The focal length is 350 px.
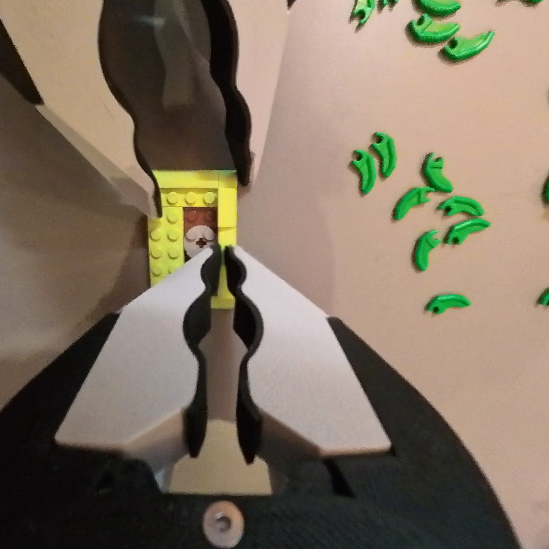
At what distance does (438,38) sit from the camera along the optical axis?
155 millimetres

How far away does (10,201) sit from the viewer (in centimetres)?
15.0

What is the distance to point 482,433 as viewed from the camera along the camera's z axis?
0.660 feet

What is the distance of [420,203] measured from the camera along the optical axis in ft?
0.56

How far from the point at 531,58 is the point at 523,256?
83 mm

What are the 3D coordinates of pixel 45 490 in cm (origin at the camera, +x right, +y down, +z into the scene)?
(-3.7, 3.5, 5.2)

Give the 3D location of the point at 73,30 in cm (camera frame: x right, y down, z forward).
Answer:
(-5.0, -6.1, 8.2)

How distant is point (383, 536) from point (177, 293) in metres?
0.07

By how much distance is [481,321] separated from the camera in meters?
0.19

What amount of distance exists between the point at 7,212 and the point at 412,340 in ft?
0.67

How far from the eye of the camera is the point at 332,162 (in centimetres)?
16.3

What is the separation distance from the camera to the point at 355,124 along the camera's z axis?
0.16 m

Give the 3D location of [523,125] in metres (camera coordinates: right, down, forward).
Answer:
(0.102, -0.063, 0.168)

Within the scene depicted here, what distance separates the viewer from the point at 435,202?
0.564 feet

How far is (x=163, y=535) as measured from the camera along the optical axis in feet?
0.15
